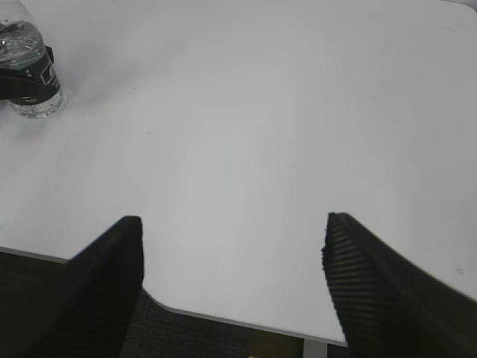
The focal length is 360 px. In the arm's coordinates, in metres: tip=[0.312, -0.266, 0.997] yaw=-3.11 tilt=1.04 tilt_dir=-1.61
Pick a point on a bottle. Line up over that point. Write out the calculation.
Bottle: at (30, 70)
Going straight down, the gripper lands at: (203, 353)
Offset right in the image ≈ -0.195 m
Offset up in the image ≈ 0.264 m
Image right, in the arm's axes = (cos(yaw), sin(yaw)) = (cos(-3.11), sin(-3.11)) = (-1.000, -0.032)
Image up, in the arm's axes = (-sin(yaw), cos(yaw)) = (0.032, -1.000)
Move = offset right * image right + offset up * image up = -0.195 * (-1.000, -0.032) + 0.264 * (0.032, -1.000) = (0.203, -0.258) m
Target = tip + move = (0.312, -0.266) + (0.203, -0.258) = (0.515, -0.524) m
Length of the move = sqrt(0.203^2 + (-0.258)^2) = 0.328 m
Lined up already (within 0.02 m)? 0.328 >= 0.02, so no
